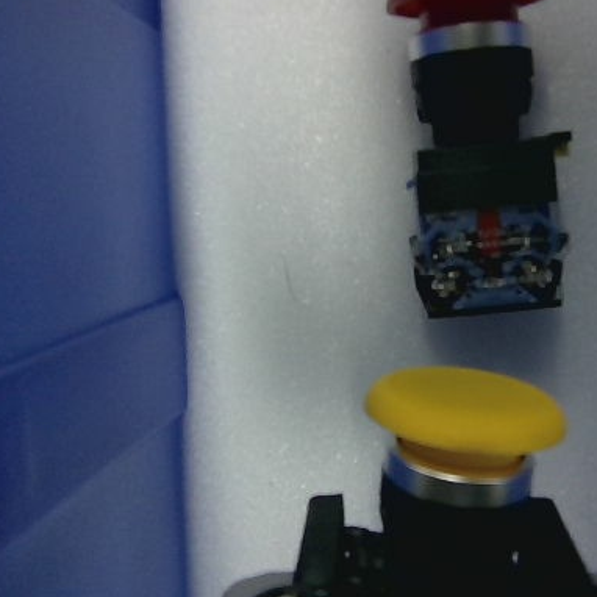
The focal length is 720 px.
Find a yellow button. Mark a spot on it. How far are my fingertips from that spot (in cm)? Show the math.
Where the fingertips would meet: pixel (441, 537), depth ≈ 16.0 cm
Yellow button: pixel (469, 411), depth ≈ 14.2 cm
Forward = object depth - fingertip depth = 14.2 - 16.0 = -1.8 cm
Right of the fingertips ≈ 0.4 cm
Down from the fingertips ≈ -3.1 cm
Distance = √(forward² + right² + down²) = √((-1.8)² + 0.4² + (-3.1)²) = 3.6 cm
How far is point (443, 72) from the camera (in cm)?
16.5
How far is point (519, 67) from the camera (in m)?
0.166
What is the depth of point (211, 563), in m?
0.211
